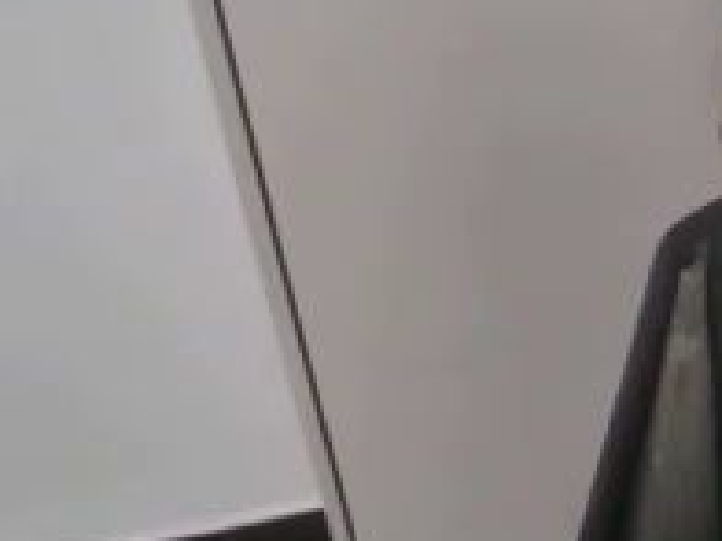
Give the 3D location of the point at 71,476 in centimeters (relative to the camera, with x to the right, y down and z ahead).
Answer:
(-23.8, 17.8, 111.5)

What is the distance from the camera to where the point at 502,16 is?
538mm

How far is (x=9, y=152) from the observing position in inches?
35.64

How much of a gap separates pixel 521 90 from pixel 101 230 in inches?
18.48

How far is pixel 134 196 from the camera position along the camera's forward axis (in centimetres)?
93.6

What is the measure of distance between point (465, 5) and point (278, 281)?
0.533ft

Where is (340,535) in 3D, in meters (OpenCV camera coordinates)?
(-0.009, 0.159, 0.741)

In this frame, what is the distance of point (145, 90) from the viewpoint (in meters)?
0.881

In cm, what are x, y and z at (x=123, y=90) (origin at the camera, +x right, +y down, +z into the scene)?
(-15.4, -12.2, 88.0)

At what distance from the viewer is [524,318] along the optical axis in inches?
25.96

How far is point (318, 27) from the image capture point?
0.528 metres

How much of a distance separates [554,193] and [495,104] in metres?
0.064

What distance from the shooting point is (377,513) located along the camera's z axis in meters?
0.742

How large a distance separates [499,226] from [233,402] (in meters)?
0.516

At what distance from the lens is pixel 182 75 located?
87.1 centimetres

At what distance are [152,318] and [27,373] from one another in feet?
0.358

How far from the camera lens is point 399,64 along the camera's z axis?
54.6 centimetres
